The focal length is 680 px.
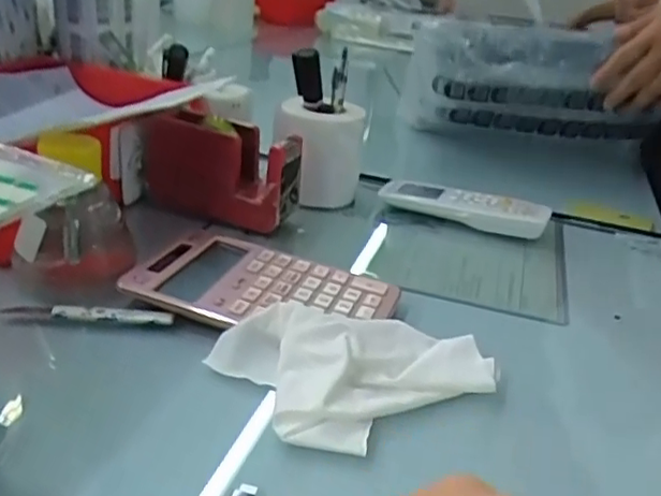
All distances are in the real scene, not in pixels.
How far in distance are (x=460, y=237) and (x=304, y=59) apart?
0.220 m

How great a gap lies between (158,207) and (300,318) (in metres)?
0.250

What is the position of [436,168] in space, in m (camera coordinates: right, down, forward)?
(0.163, -0.123, 1.051)

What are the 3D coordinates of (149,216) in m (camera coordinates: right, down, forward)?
(-0.165, -0.029, 0.622)

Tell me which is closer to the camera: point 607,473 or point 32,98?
point 32,98

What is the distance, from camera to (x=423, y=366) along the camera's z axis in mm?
408

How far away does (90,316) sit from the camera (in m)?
0.441

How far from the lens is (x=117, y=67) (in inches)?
29.30

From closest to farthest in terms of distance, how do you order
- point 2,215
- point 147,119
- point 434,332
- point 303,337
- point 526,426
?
point 2,215, point 303,337, point 147,119, point 434,332, point 526,426

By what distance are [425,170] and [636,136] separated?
306 mm

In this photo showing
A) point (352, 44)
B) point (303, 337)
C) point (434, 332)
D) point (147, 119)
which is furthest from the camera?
point (352, 44)

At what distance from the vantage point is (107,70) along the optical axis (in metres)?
0.744

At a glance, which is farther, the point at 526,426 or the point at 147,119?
the point at 526,426

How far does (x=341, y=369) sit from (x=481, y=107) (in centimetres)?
57.2

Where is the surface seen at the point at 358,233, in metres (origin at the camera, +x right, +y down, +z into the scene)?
(0.027, -0.014, 0.659)

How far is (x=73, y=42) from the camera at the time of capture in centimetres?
73.6

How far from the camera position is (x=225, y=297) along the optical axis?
0.460 metres

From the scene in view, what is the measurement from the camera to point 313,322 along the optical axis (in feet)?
1.367

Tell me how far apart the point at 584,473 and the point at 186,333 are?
2.318 ft

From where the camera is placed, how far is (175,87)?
725 mm

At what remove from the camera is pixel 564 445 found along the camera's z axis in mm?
912

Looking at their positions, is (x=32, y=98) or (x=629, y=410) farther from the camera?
(x=629, y=410)

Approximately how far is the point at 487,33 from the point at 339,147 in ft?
1.056
